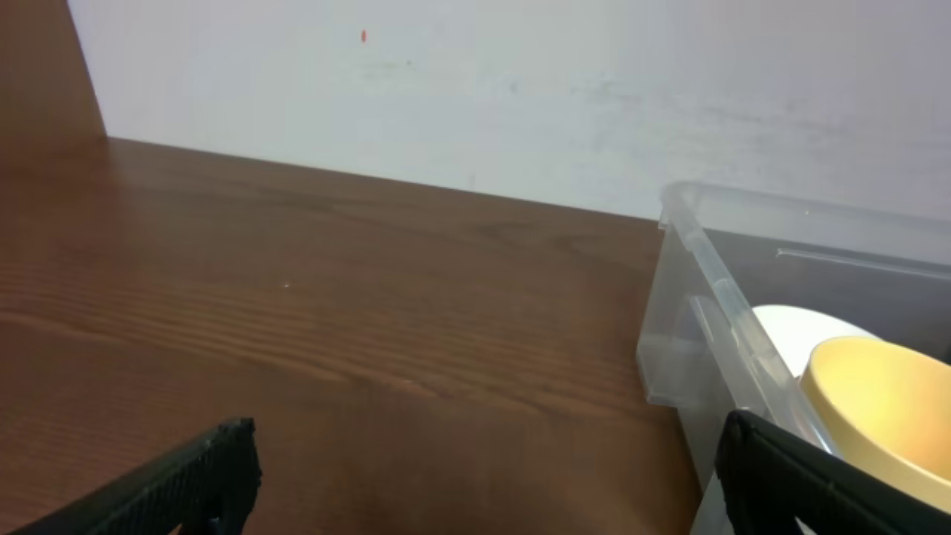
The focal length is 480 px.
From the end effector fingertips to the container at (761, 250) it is 35 cm.
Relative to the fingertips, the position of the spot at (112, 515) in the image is lower.
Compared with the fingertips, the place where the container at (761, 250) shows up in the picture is higher.
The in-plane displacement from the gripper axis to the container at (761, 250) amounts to 21 cm to the right and 7 cm down.
